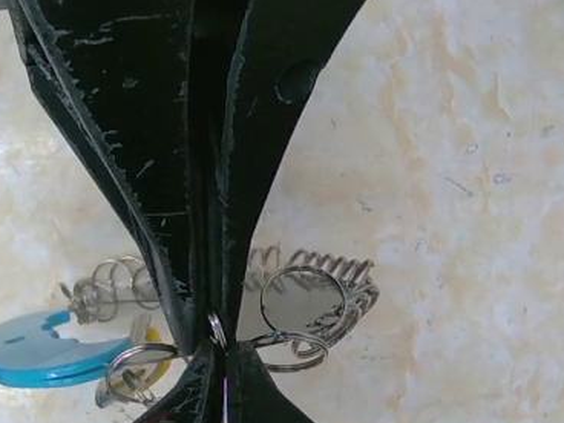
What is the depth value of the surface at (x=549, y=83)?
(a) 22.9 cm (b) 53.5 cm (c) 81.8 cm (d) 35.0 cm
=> d
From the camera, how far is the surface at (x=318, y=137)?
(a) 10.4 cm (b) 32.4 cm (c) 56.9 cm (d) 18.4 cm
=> b
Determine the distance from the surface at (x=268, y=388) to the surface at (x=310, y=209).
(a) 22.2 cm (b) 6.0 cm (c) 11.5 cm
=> a
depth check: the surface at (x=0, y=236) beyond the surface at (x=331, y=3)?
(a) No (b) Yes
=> b
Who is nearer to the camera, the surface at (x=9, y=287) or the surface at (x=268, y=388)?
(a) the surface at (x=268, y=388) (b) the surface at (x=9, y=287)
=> a
